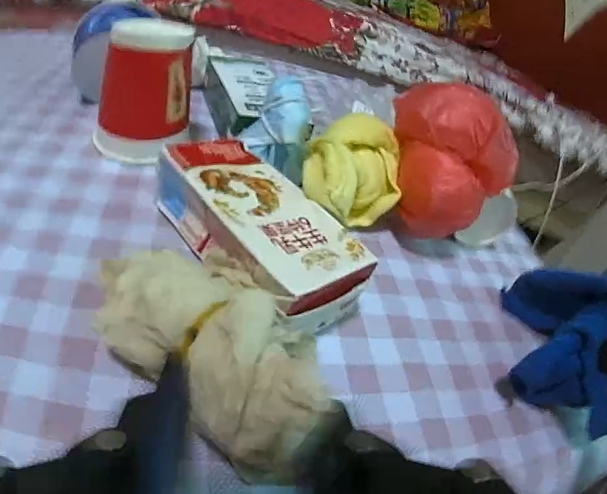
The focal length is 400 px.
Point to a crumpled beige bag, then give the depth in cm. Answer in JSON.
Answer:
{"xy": [219, 324], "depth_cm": 11.1}

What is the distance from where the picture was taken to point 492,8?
123.3 cm

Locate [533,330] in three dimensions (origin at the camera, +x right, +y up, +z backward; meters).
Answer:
(0.155, -0.052, -0.226)

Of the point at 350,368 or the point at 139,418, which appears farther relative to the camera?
the point at 350,368

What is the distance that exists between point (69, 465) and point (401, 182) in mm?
218

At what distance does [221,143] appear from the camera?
0.201 metres

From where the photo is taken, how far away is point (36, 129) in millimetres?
220

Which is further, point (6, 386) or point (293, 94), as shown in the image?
point (293, 94)

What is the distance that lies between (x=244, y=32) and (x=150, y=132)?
35.4 centimetres

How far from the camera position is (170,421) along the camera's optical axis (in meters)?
0.085

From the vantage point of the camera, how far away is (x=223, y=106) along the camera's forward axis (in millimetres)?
269

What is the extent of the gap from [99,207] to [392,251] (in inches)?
6.60

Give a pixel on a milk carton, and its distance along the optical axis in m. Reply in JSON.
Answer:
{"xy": [264, 227], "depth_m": 0.156}

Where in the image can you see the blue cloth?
[580,324]

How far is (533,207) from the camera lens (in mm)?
797

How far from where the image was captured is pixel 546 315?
0.220 meters

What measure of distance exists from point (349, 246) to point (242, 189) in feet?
0.175

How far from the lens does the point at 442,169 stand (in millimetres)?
218

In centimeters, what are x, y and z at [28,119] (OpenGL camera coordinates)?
(-19.5, 9.7, -22.6)

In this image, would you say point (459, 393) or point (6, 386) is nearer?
point (6, 386)
